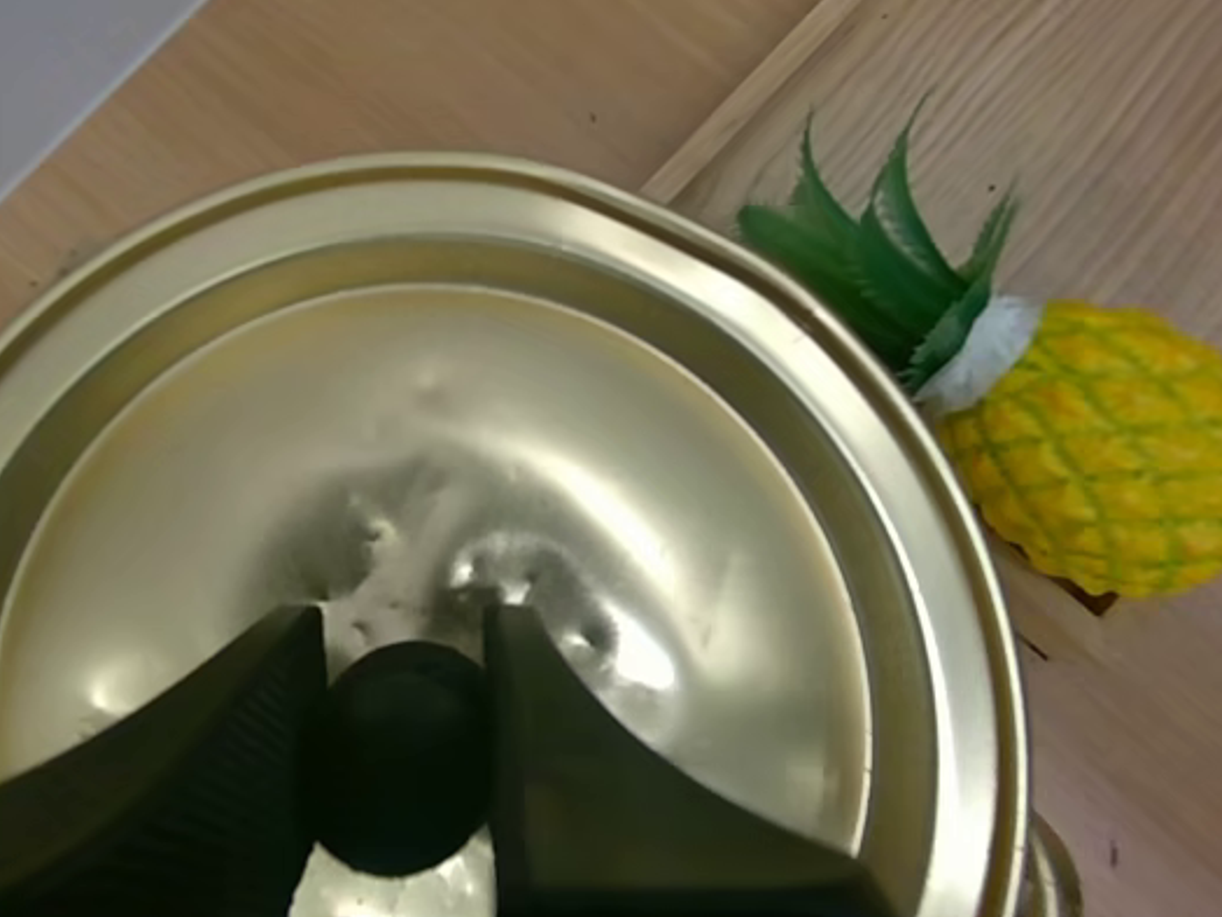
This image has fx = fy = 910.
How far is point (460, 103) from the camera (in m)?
0.270
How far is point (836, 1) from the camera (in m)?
0.245
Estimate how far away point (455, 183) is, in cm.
13.9
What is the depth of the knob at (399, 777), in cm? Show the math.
True span ≈ 2.9 cm
Edges: (399, 642), (399, 876)
Span in the image = 876 − 642 = 234 px
Distance from the camera = focal length × true span / span in the image = 910 × 2.9 / 234 = 11.3 cm
